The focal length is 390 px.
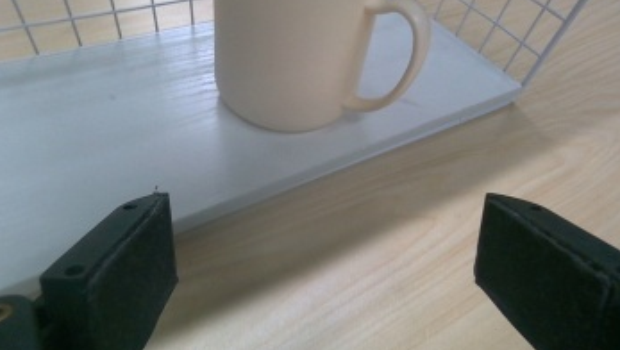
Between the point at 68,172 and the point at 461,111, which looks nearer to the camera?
the point at 68,172

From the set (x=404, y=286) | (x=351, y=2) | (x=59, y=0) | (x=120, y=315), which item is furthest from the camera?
(x=59, y=0)

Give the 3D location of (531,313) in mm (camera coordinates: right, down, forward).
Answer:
(46, 29, 81)

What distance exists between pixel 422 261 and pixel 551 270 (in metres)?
0.127

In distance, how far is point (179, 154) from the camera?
0.199m

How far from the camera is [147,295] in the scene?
0.266ft

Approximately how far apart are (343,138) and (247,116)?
0.184ft

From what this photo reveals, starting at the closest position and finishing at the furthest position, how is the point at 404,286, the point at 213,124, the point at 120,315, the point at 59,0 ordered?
the point at 120,315
the point at 404,286
the point at 213,124
the point at 59,0

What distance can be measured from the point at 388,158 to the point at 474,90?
3.37 inches

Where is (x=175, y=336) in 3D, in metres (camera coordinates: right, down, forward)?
(-0.056, 0.068, 0.157)

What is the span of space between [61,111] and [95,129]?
25 millimetres

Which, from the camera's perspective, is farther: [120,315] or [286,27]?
[286,27]

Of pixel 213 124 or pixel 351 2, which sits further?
pixel 213 124

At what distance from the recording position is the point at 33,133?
0.194m

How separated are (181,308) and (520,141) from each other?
0.241 m

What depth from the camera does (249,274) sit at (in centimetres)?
18.0

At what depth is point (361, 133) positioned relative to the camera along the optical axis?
23.0 cm

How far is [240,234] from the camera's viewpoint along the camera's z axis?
0.632ft

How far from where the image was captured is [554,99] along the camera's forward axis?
0.313 metres

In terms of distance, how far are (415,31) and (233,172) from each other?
106 millimetres

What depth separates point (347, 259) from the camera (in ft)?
0.636

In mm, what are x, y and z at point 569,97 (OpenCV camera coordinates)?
(203, -61, 317)

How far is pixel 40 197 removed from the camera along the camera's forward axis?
0.171 meters
